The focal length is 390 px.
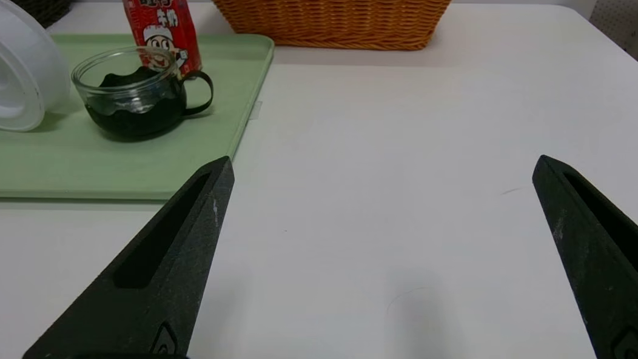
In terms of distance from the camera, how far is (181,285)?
8.4 cm

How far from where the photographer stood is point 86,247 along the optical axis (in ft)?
0.81

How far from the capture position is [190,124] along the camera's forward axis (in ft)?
1.12

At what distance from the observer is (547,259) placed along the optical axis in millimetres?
218

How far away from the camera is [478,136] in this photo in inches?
12.26

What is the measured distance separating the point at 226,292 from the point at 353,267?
0.233 feet

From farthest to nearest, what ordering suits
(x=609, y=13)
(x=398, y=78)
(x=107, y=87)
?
(x=609, y=13) → (x=398, y=78) → (x=107, y=87)

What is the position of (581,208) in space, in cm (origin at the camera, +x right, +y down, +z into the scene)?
(6.2, 0.7, 8.8)

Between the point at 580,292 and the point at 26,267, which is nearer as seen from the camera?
the point at 580,292

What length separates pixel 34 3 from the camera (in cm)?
51.1

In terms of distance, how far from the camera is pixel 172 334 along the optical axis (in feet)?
0.26

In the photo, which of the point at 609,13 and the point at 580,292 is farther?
the point at 609,13

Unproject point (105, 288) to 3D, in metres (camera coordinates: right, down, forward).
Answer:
(-0.039, 0.020, 0.075)

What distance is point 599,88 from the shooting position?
0.36 meters

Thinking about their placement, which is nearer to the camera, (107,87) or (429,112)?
(107,87)

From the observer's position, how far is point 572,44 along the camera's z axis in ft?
1.46

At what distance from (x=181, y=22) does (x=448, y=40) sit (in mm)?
295

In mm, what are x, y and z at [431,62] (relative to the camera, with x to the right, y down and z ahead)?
(121, -126, 417)

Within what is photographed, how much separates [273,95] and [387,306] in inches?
9.40

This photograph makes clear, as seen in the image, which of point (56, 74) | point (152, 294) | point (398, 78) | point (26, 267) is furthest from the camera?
point (398, 78)

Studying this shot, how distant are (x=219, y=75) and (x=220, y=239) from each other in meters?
0.22

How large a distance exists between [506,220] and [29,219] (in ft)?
1.00
